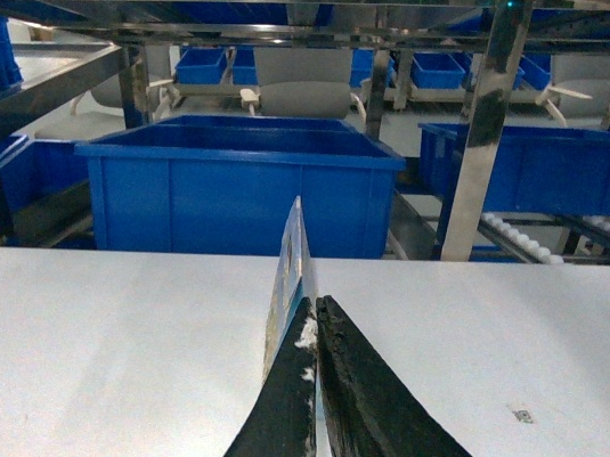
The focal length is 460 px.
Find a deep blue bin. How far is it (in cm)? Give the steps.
Location: (176, 188)
Edge pixels: (91, 181), (392, 190)
Size in pixels = sqrt((392 - 91)**2 + (190 - 181)**2) = 301 px
True size ~ 43.0 cm
Distance from the camera = focal length * true size / size in pixels = 460 * 43.0 / 301 = 65.7 cm
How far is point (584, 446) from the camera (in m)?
0.373
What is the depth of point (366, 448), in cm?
6.6
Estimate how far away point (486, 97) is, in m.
0.508
